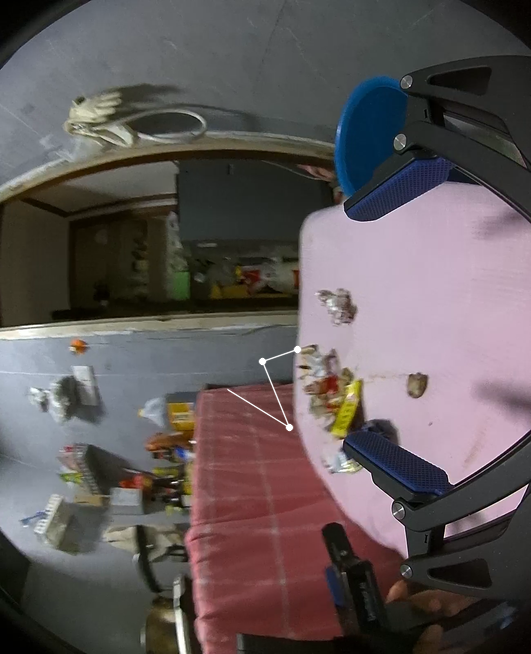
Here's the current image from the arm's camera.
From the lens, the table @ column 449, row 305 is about 15.4cm away.
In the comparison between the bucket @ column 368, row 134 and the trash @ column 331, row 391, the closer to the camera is the trash.
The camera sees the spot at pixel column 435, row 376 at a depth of 16.7cm.
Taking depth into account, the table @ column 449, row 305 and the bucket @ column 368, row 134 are 47.4cm apart.
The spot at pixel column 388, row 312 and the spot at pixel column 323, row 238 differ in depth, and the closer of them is the spot at pixel column 388, row 312.
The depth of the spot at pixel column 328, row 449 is 36.4cm.
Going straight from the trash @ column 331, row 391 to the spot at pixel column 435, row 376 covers 17.2cm.
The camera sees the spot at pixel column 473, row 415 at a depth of 12.7cm.
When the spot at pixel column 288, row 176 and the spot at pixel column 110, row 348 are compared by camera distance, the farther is the spot at pixel column 288, row 176.
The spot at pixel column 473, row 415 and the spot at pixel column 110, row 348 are 100.8cm apart.
